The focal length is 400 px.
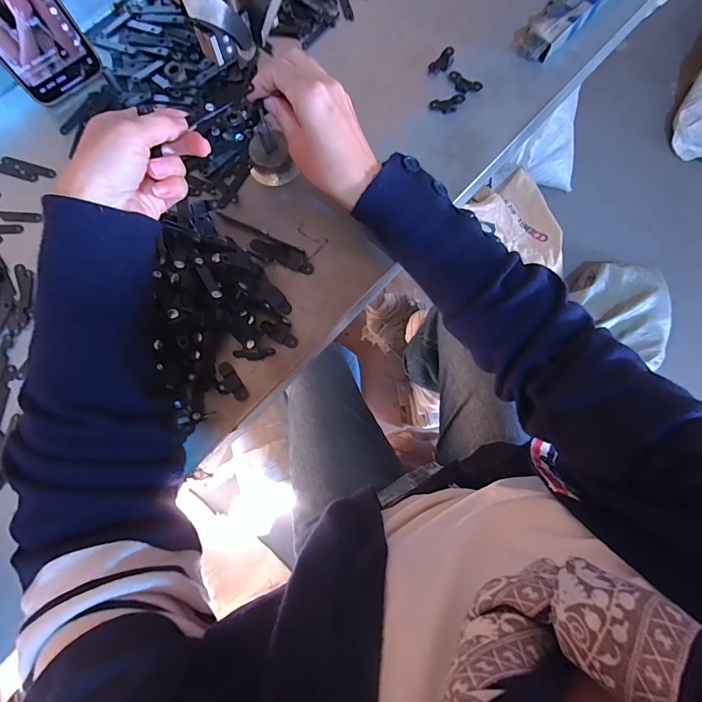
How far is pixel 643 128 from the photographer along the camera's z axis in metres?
1.399

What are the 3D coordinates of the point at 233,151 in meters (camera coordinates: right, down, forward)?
(-0.110, -0.187, 0.378)

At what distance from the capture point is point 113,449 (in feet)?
0.796

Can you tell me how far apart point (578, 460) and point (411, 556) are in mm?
136

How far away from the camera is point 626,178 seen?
4.771 feet

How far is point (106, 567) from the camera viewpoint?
21.6cm

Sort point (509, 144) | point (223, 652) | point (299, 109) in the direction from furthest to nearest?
point (509, 144)
point (299, 109)
point (223, 652)

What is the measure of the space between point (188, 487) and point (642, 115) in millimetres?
1899

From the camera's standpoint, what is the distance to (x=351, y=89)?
39.6cm

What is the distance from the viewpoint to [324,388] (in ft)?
2.023

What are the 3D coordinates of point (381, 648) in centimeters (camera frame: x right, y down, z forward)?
(1.5, 14.5, 19.6)

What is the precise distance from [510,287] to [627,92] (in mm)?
1629

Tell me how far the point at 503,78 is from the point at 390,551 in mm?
437

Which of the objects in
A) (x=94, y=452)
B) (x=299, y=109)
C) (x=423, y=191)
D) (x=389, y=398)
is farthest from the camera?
(x=389, y=398)

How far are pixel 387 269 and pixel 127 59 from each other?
33.9cm

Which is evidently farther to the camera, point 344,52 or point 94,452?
point 344,52

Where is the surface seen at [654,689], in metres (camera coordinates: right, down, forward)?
(0.095, 0.106, 0.126)

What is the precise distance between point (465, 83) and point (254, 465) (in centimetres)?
85.8

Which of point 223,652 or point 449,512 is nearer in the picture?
point 223,652

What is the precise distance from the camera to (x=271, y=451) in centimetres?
98.0

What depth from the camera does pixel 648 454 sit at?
233 mm

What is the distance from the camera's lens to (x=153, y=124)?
25.3 cm
